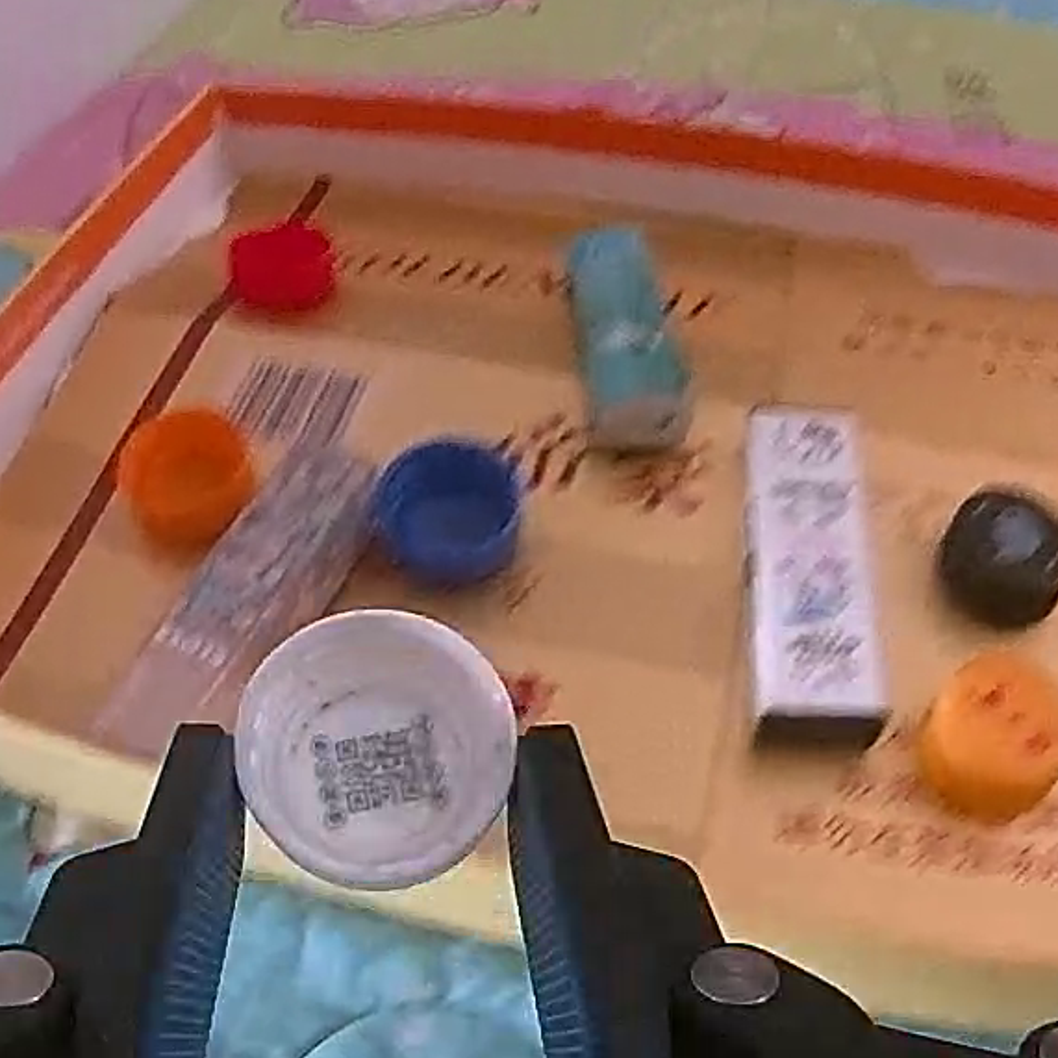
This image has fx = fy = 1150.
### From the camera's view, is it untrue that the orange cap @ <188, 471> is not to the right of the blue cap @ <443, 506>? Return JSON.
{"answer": "no"}

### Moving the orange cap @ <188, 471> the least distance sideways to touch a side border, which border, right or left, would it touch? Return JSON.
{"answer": "left"}

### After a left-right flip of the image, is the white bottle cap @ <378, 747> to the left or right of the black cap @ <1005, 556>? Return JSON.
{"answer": "right"}

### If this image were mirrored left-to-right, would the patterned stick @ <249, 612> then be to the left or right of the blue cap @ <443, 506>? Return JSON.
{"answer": "right"}

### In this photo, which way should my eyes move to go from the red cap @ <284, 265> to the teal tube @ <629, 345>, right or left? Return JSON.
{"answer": "right"}

